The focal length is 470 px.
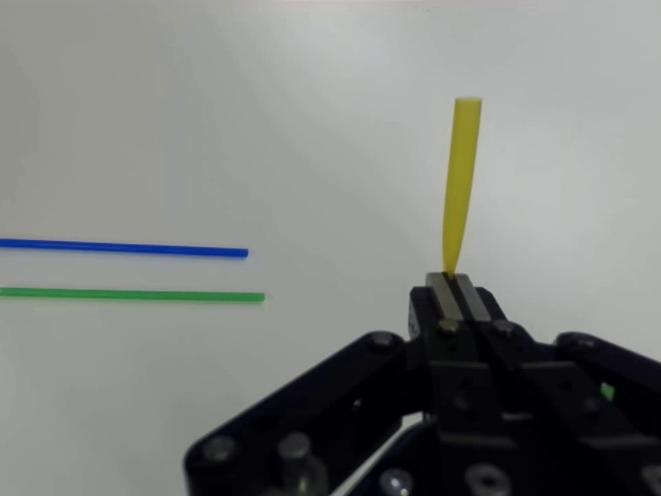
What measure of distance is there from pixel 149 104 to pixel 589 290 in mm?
496

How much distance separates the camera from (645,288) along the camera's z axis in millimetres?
427

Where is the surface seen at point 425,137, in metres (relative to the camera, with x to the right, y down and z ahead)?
(0.103, -0.119, 0.501)

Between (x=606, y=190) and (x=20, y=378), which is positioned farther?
(x=606, y=190)

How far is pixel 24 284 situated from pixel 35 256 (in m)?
0.028

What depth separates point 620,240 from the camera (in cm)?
44.6

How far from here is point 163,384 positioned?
0.418 metres

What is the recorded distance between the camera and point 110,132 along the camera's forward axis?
1.710ft

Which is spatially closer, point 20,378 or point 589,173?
point 20,378

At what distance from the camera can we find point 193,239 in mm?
469

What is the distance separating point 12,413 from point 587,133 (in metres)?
0.613

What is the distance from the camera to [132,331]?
438mm

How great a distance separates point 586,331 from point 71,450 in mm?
456

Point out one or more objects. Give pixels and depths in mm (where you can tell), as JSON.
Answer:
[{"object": "green straw", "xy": [129, 295], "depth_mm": 449}, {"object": "yellow straw", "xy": [463, 164]}, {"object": "blue straw", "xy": [120, 249], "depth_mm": 466}]

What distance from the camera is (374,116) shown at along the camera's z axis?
51.4 cm

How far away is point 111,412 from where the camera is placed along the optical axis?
41.2cm

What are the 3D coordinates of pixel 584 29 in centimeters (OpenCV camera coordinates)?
(30.4, -26.0, 54.6)
